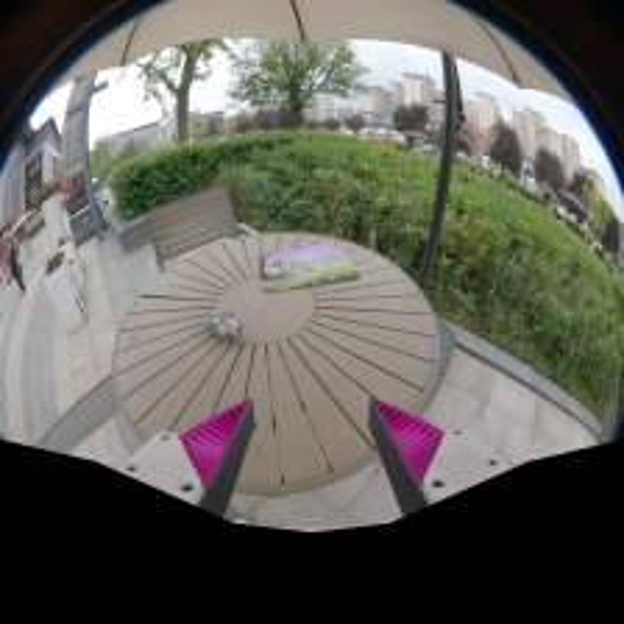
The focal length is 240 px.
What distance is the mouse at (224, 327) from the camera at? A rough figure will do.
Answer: 50 cm
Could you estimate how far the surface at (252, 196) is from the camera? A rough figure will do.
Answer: 253 cm
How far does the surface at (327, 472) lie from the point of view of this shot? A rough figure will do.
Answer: 31 cm
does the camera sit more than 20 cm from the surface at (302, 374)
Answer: Yep
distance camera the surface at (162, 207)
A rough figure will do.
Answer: 102 cm
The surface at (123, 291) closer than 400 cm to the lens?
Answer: Yep
